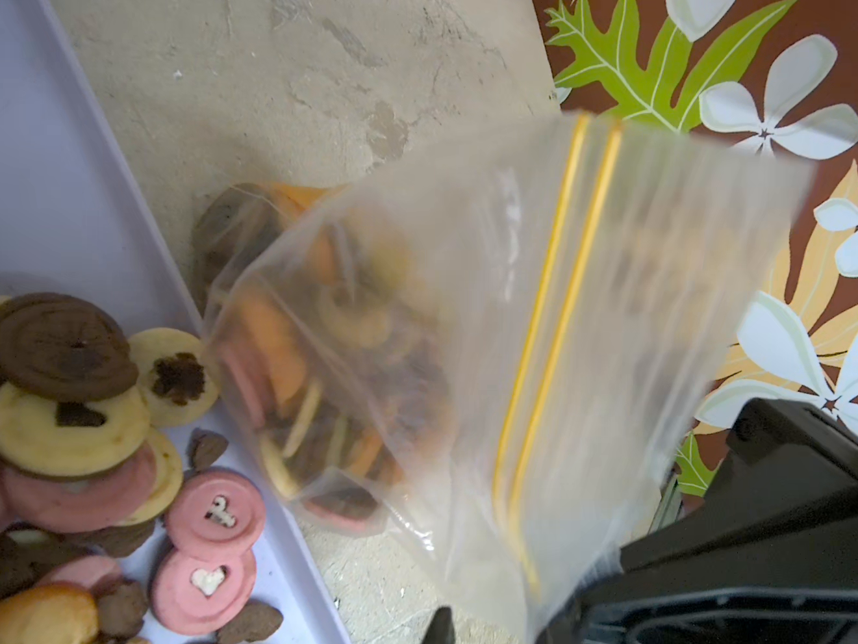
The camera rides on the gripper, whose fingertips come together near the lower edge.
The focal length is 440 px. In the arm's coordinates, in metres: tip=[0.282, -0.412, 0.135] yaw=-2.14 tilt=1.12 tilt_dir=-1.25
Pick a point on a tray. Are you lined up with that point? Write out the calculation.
Tray: pixel (1, 169)
Where the gripper would land, going straight down: (253, 593)
Gap right in the image ≈ -0.090 m
Gap up in the image ≈ 0.115 m
Image right, in the arm's axes = (cos(yaw), sin(yaw)) = (cos(-2.14), sin(-2.14)) = (-0.539, -0.842)
Image up, in the arm's axes = (-sin(yaw), cos(yaw)) = (0.842, -0.539)
Move = gap right × image right + gap up × image up = -0.090 × (-0.539, -0.842) + 0.115 × (0.842, -0.539) = (0.145, 0.014) m
New position = tip + move = (0.282, -0.412) + (0.145, 0.014) = (0.427, -0.398) m
Length of the move = √(0.145² + 0.014²) = 0.146 m
Lined up (within 0.02 m)? 0.146 ≥ 0.02, so no
